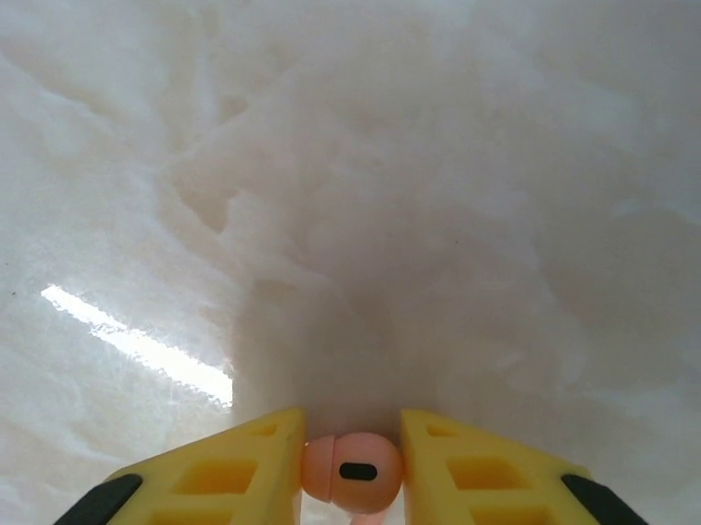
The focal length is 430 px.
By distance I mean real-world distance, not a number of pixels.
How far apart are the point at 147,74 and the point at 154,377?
0.061 metres

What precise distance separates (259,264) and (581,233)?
63 mm

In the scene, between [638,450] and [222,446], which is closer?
[222,446]

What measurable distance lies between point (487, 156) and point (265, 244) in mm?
45

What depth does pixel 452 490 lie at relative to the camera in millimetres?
60

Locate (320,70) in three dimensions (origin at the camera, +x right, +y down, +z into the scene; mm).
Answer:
(-5, -35, 76)

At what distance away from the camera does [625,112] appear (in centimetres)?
7.7

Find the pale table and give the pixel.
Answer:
[351,164]

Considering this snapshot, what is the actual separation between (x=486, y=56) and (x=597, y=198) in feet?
0.110

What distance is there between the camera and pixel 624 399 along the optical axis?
0.091 metres

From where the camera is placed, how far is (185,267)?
0.283 ft

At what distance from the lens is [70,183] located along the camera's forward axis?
0.082m

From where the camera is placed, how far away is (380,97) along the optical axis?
7.7cm

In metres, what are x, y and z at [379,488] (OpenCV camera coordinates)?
(0.006, 0.043, 0.083)

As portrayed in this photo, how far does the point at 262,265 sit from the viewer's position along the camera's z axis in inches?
3.37

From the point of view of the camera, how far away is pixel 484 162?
7.9 centimetres
